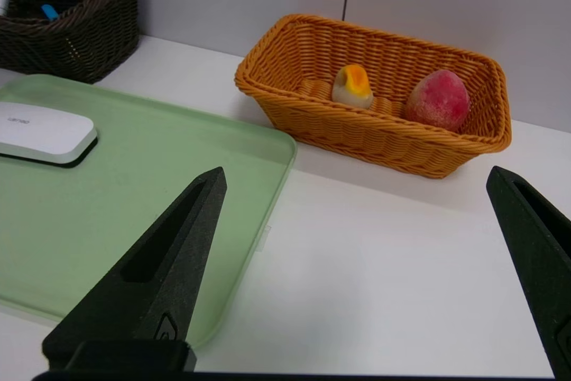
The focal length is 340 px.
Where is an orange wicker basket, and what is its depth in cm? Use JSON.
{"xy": [312, 44], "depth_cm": 48.1}
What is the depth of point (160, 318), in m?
0.067
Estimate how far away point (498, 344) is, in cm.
29.2
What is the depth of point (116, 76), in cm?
48.2
